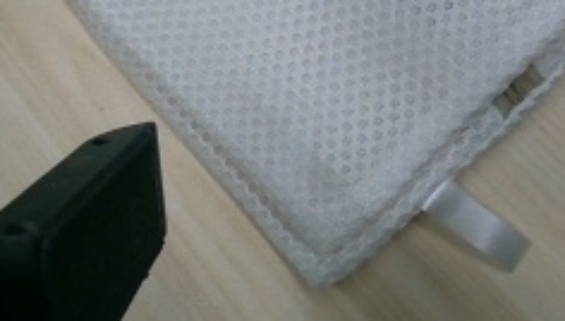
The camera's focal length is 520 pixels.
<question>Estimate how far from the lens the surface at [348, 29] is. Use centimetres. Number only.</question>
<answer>14.9</answer>
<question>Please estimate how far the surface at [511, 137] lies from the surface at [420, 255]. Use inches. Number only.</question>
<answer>1.7</answer>
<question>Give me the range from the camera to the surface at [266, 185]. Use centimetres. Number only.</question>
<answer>15.2</answer>
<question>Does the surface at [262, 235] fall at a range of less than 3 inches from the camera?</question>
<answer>No</answer>
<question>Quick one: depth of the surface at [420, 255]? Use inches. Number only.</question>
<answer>5.7</answer>
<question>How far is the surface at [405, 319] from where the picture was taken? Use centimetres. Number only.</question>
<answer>14.4</answer>
